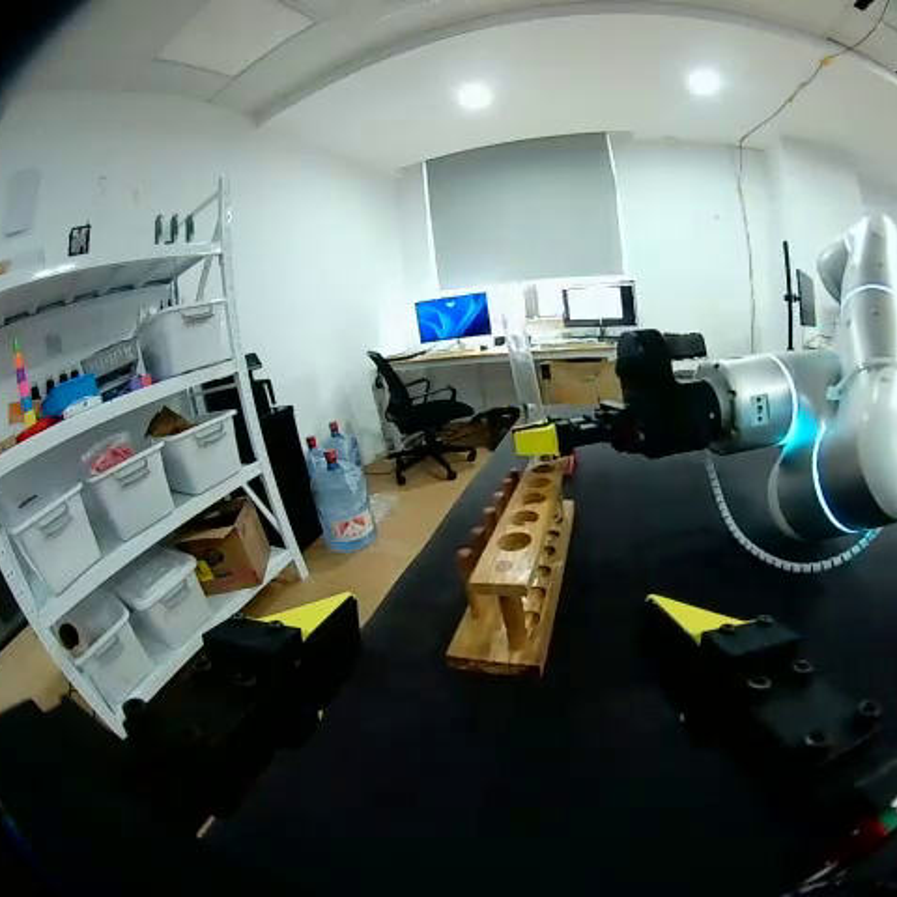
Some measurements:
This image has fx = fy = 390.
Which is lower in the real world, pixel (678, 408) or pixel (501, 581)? pixel (501, 581)
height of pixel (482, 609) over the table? about 16 mm
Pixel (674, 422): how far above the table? about 125 mm
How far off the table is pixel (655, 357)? about 181 mm
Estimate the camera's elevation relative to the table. about 223 mm
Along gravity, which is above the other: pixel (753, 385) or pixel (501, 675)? pixel (753, 385)
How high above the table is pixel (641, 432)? about 118 mm
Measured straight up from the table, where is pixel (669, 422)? about 125 mm
